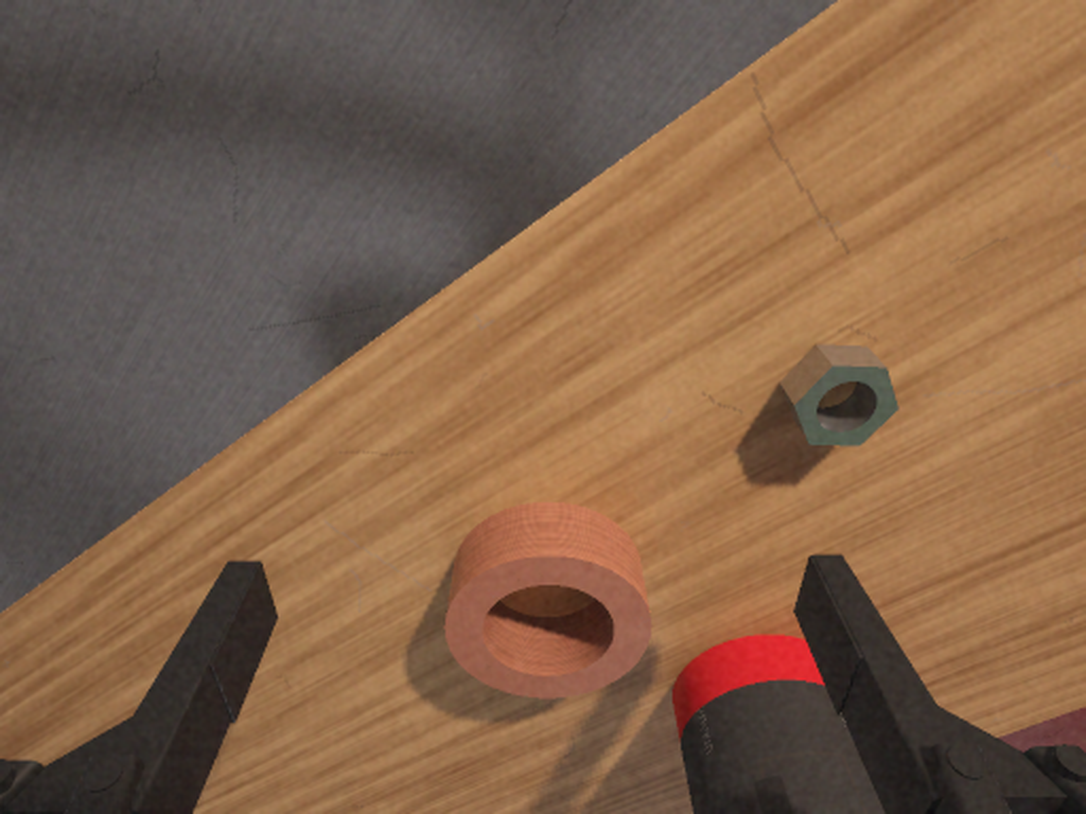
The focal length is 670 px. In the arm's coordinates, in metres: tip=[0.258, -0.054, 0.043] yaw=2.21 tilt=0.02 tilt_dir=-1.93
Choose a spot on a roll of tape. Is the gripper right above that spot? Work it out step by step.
Roll of tape: at (548, 641)
Going straight down, the gripper lands at: (537, 483)
Error right in the picture ≈ 0.003 m
Error up in the picture ≈ -0.047 m
Picture right, in the arm's axes = (cos(yaw), sin(yaw)) = (cos(2.21), sin(2.21)) = (-0.597, 0.803)
Picture up, in the arm's axes = (-sin(yaw), cos(yaw)) = (-0.803, -0.597)
Move = error right × picture right + error up × picture up = 0.003 × (-0.597, 0.803) + (-0.047) × (-0.803, -0.597) = (0.036, 0.030) m
New position = tip + move = (0.258, -0.054) + (0.036, 0.030) = (0.294, -0.024) m
Distance to move = √(0.036² + 0.030²) = 0.047 m
Lined up (within 0.02 m)? 0.047 ≥ 0.02, so no
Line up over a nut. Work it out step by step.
Nut: at (849, 412)
Going straight down, the gripper lands at: (537, 483)
Error right in the picture ≈ 0.068 m
Error up in the picture ≈ 0.023 m
Picture right, in the arm's axes = (cos(yaw), sin(yaw)) = (cos(2.21), sin(2.21)) = (-0.597, 0.803)
Picture up, in the arm's axes = (-sin(yaw), cos(yaw)) = (-0.803, -0.597)
Move = error right × picture right + error up × picture up = 0.068 × (-0.597, 0.803) + 0.023 × (-0.803, -0.597) = (-0.059, 0.041) m
New position = tip + move = (0.258, -0.054) + (-0.059, 0.041) = (0.199, -0.013) m
Distance to move = √((-0.059)² + 0.041²) = 0.072 m
Lined up before moving (within 0.02 m)? 0.072 ≥ 0.02, so no
